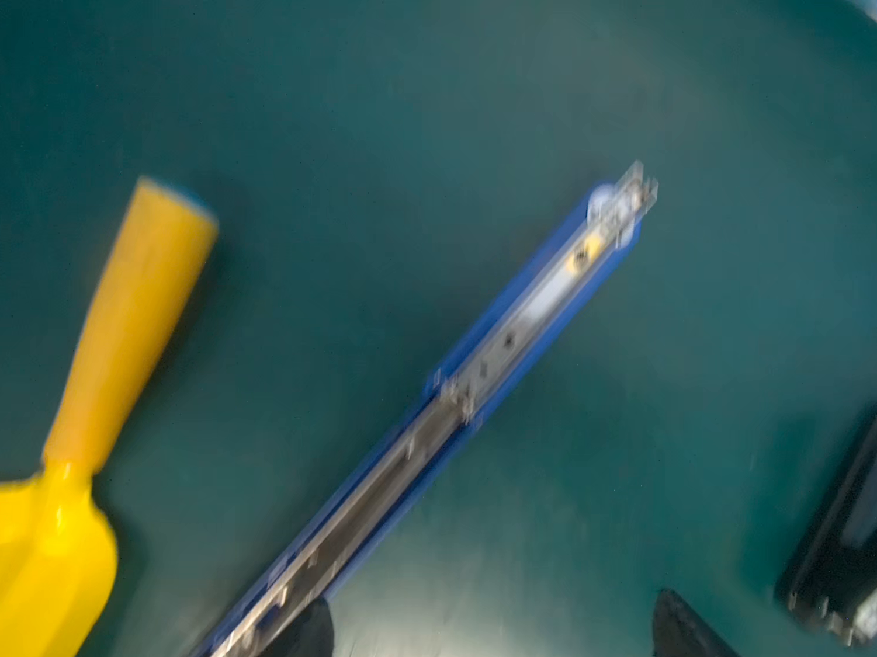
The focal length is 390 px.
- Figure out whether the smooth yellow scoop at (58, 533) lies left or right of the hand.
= left
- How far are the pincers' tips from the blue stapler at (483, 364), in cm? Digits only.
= 10.0
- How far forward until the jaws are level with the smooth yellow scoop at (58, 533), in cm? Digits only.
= 4.2
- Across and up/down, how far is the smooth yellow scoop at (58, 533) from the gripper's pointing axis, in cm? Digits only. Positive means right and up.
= [-15.5, -2.4]
